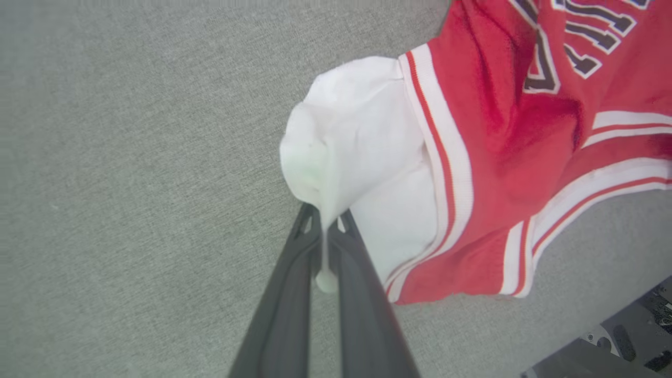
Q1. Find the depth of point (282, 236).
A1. ~6.1 in

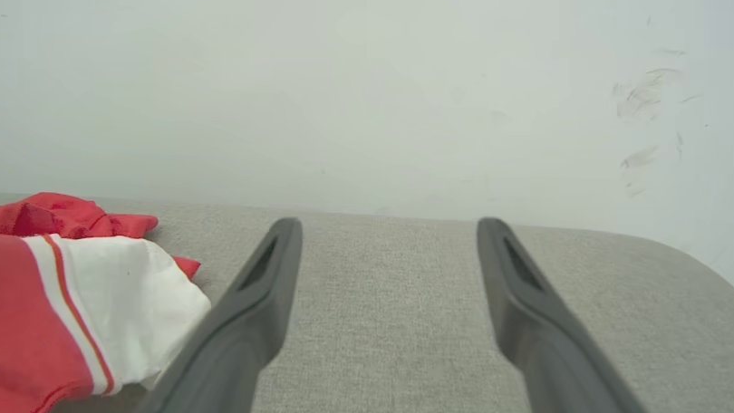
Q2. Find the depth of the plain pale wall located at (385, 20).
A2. ~21.4 in

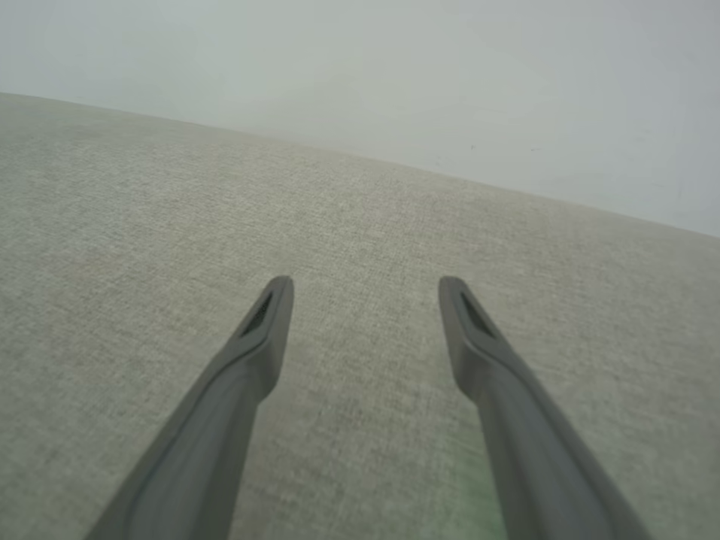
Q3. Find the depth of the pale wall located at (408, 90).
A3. ~17.4 in

